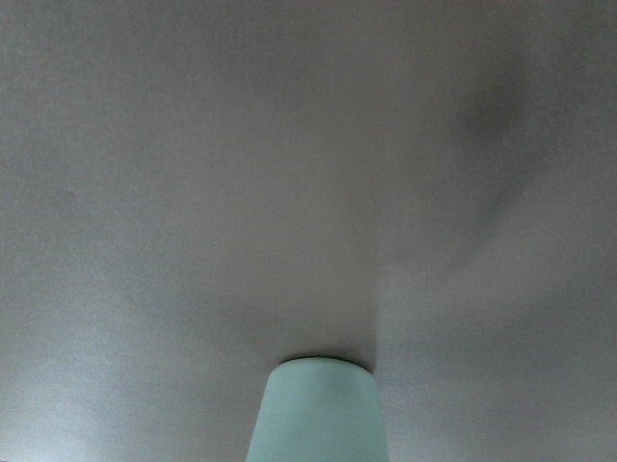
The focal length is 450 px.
Depth-wise, which is further back, pixel (95,297) or pixel (187,40)? Tell me briefly.
Of pixel (95,297) and pixel (187,40), the more distant from the viewpoint is pixel (95,297).
Depth-wise, which is further back, pixel (117,119) or pixel (159,18)? Tell me briefly.
Of pixel (117,119) and pixel (159,18), the more distant from the viewpoint is pixel (117,119).
Depth-wise, which is further back, pixel (447,145) or pixel (333,20)? Tell me briefly.
Of pixel (447,145) and pixel (333,20), the more distant from the viewpoint is pixel (447,145).
Is it more than 19 centimeters from the camera to pixel (382,118)?
nope
